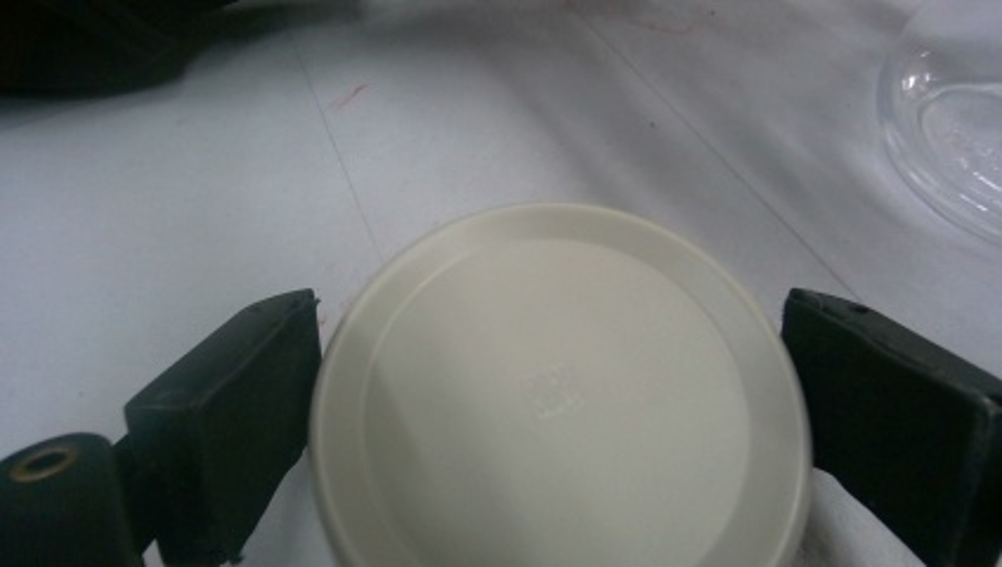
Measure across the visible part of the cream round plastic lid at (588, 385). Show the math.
Real size ≈ 7.1 cm
Edges: (317, 385), (797, 385)
Size in pixels = 797 - 317 = 480 px
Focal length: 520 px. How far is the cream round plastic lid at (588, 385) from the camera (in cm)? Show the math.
Depth = focal length × real size / size in pixels = 520 × 7.1 / 480 = 7.7 cm
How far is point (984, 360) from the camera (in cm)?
10.4
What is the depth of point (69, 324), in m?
0.12
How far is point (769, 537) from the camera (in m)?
0.06
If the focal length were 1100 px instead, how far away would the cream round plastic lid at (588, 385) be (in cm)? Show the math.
Depth = focal length × real size / size in pixels = 1100 × 7.1 / 480 = 16.3 cm
